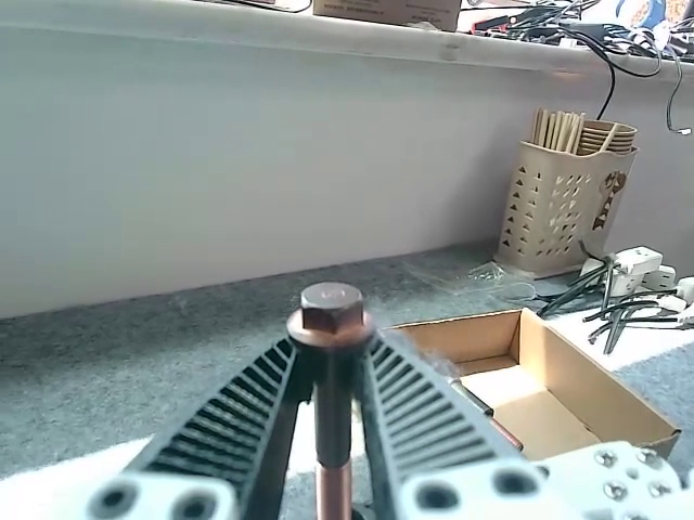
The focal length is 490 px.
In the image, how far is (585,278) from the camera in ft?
1.85

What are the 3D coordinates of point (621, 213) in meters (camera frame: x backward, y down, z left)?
(-0.816, -0.076, -0.457)

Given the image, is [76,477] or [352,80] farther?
[352,80]

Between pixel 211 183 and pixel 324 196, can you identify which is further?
pixel 324 196

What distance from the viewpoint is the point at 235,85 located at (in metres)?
0.45

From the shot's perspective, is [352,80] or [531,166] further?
[531,166]

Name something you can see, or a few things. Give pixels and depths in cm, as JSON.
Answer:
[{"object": "bolt", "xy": [331, 315], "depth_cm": 11.9}]

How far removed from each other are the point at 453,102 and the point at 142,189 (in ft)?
1.19

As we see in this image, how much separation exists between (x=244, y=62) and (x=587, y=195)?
0.42 meters

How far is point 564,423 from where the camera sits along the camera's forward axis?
0.38 m

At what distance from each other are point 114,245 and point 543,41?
0.59m

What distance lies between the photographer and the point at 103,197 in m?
0.44

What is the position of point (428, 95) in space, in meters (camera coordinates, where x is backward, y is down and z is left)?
(-0.564, -0.189, -0.094)

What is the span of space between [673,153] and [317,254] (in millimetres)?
659

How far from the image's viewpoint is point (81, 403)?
0.35 metres

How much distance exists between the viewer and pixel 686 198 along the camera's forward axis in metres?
0.90

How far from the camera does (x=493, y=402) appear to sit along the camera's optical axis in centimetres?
39.0

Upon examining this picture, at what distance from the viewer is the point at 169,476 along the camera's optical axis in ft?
0.27
